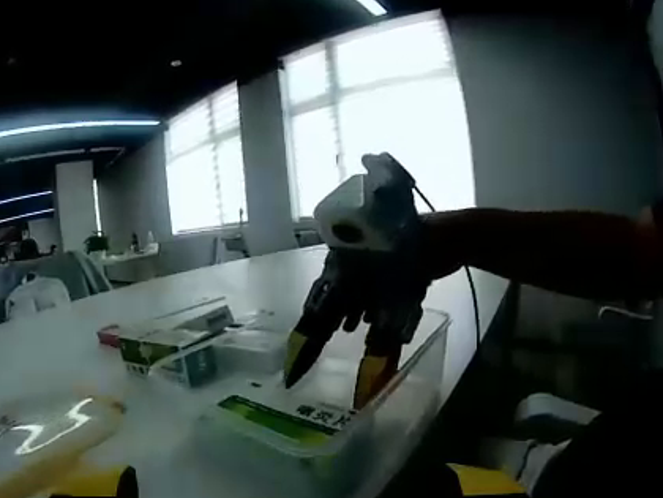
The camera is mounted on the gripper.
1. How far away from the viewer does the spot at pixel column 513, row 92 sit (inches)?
~76.3 in.
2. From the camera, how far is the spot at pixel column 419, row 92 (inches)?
~93.7 in.
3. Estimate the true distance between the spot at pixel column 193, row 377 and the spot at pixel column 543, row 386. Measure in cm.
~186.0 cm.
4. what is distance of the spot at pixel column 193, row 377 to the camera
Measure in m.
~0.314 m.
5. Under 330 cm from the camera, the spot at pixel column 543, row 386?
Yes.
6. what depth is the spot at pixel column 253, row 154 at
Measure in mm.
~3344 mm.
